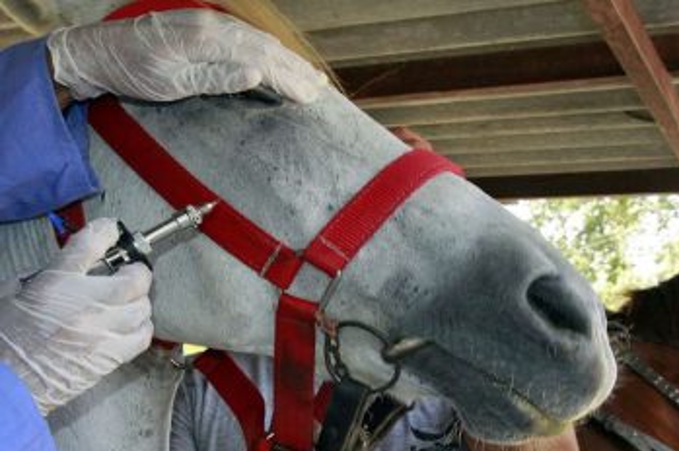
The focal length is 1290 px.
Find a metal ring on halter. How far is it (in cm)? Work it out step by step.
Pixel: (339, 362)
Opposite edges: (325, 341), (399, 374)
Span in the image = sqrt((399 - 325)**2 + (374 - 341)**2) = 81 px
True span ~ 6.6 cm
Distance from the camera = focal length * true span / span in the image = 1290 * 6.6 / 81 = 105.1 cm
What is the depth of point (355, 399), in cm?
108.0
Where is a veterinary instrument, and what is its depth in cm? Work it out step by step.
Pixel: (148, 240)
Opposite edges: (88, 273), (216, 203)
Span in the image = sqrt((216 - 88)**2 + (273 - 203)**2) = 146 px
True span ~ 11.5 cm
Distance from the camera = focal length * true span / span in the image = 1290 * 11.5 / 146 = 101.6 cm
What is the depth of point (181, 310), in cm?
106.1
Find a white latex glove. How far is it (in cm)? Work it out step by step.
Pixel: (178, 59)
Opposite edges: (51, 53), (323, 74)
Span in the image = sqrt((323 - 51)**2 + (74 - 53)**2) = 273 px
True span ~ 21.8 cm
Distance from the camera = focal length * true span / span in the image = 1290 * 21.8 / 273 = 103.0 cm
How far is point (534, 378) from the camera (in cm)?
100.8
